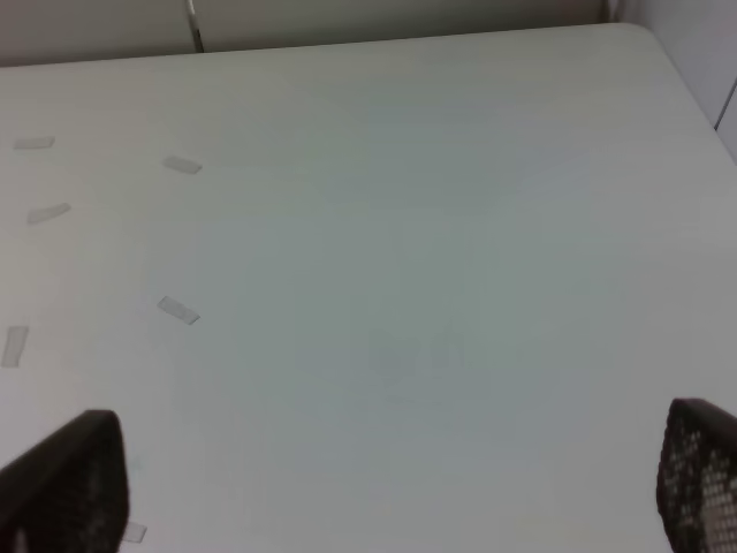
| depth at the surface at (562, 369) | 43 cm |
| sensor-to-surface at (719, 98) distance | 58 cm |
| the surface at (602, 251) camera range | 50 cm |
